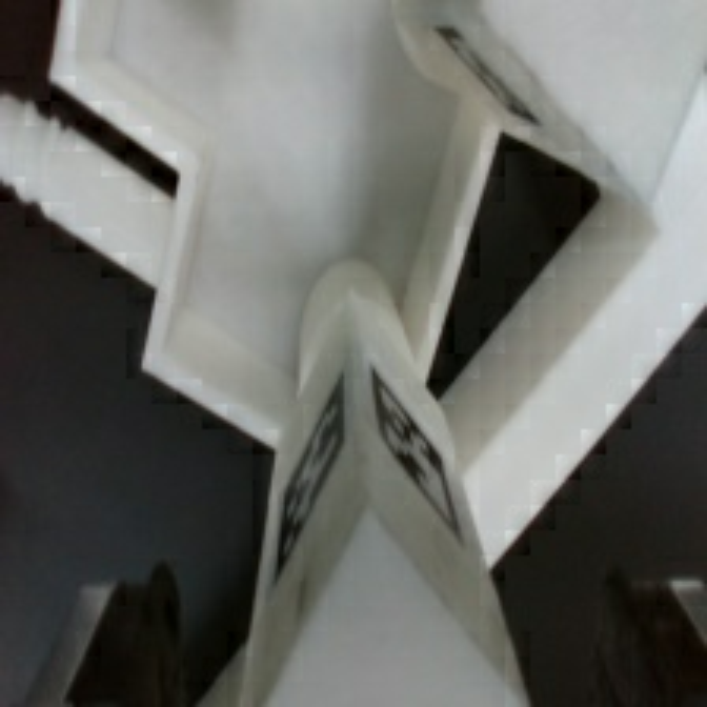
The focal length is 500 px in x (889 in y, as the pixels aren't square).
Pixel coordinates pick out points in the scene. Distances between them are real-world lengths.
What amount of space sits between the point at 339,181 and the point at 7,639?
14.2 cm

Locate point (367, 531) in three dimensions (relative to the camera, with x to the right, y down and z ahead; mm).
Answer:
(1, 13, 63)

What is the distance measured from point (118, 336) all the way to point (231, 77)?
5.7 cm

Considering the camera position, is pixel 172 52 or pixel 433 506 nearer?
pixel 433 506

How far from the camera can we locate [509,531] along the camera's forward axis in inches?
5.71

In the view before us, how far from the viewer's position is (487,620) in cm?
7.8

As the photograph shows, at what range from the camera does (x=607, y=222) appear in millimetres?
153

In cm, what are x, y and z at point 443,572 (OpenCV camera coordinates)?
(1.2, 1.8, 7.3)

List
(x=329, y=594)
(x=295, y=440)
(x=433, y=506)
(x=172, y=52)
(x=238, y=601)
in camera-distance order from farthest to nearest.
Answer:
(x=238, y=601) → (x=172, y=52) → (x=295, y=440) → (x=433, y=506) → (x=329, y=594)

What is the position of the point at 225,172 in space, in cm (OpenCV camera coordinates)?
(-3.9, -2.9, 14.6)

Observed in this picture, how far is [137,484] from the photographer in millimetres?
163

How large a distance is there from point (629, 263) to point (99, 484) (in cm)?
16.5

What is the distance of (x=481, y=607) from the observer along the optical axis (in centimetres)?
7.9

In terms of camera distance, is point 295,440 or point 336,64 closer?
point 295,440

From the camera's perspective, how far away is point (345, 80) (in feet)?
0.47

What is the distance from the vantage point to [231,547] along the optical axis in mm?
171

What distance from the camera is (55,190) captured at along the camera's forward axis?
125 millimetres

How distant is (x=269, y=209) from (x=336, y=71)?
0.099 ft

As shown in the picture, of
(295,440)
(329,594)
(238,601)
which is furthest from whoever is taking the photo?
(238,601)

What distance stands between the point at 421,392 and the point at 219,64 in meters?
0.08

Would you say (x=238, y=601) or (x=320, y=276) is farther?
(x=238, y=601)

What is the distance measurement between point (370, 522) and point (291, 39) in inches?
4.00

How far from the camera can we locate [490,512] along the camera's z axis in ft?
0.47
